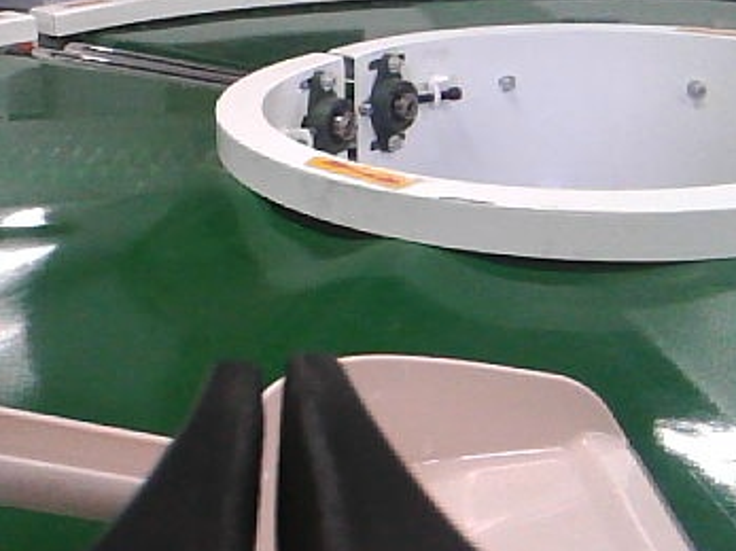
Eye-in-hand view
Input: Where along the depth axis is the dustpan seen at (514, 522), counting from the camera?
Output: It's roughly 40.6 centimetres from the lens.
Input: Now find how far the surface at (703, 490) is from the dustpan seen at (514, 522).
Output: About 8.1 centimetres.
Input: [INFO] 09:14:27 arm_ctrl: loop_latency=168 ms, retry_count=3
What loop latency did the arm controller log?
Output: The logged loop latency was 168 ms.
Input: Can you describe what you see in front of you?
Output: I see my dark gripper fingers at a pinkish-beige scoop with a handle, above a glossy green surface with a curved white metal structure behind it.
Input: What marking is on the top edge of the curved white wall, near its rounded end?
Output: An orange-yellow sticker
Input: Distance from camera: which is greater, the surface at (124, 454) or the surface at (378, 395)?
Output: The surface at (378, 395) is the more distant one.
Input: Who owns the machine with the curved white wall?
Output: I can't tell who owns it from the photo.
